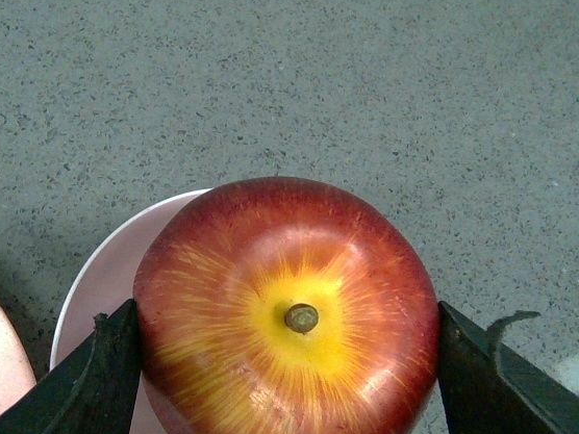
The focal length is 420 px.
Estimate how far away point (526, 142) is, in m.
0.278
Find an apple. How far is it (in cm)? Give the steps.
Location: (288, 304)
Opposite edges: (141, 331), (437, 331)
Size in the image = 437 - 141 = 296 px
Physical size ≈ 6.6 cm
Depth = focal length · physical size / size in the image = 420 · 6.6 / 296 = 9.4 cm
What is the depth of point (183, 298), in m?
0.088
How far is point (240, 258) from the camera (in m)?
0.088
